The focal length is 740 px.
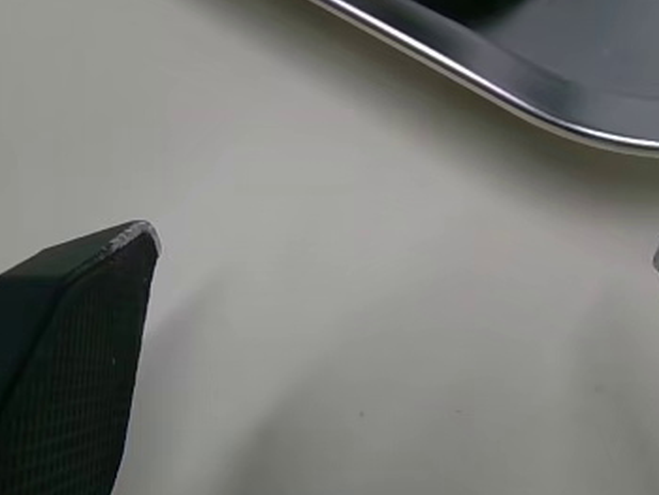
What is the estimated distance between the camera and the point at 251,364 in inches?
5.43

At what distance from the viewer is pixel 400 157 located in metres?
0.161

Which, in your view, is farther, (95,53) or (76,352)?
(95,53)

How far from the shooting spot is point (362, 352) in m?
0.137

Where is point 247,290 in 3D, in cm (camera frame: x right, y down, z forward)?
(-1.6, 0.8, 14.6)

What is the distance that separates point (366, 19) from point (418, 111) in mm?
27

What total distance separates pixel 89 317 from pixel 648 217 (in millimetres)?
112

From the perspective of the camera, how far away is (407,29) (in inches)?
5.76

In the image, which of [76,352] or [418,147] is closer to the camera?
[76,352]

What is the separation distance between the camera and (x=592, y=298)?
0.450 feet

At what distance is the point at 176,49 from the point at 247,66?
0.021 m

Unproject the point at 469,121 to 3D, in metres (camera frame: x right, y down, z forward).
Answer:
(0.032, -0.029, 0.164)

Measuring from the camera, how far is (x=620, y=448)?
4.79 inches

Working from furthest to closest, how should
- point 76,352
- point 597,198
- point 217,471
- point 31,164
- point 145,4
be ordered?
point 145,4
point 31,164
point 597,198
point 217,471
point 76,352

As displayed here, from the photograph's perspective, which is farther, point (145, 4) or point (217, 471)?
point (145, 4)

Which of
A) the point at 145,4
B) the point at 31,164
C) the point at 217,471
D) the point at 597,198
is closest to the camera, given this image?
the point at 217,471

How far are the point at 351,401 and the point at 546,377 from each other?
0.035m

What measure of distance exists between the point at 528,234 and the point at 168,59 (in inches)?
3.93

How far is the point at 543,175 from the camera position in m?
0.154

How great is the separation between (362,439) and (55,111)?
0.109 metres

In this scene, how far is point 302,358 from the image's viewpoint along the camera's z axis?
0.138 metres

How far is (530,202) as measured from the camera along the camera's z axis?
0.150 m

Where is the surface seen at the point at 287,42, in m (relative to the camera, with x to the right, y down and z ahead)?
(-0.011, -0.052, 0.184)
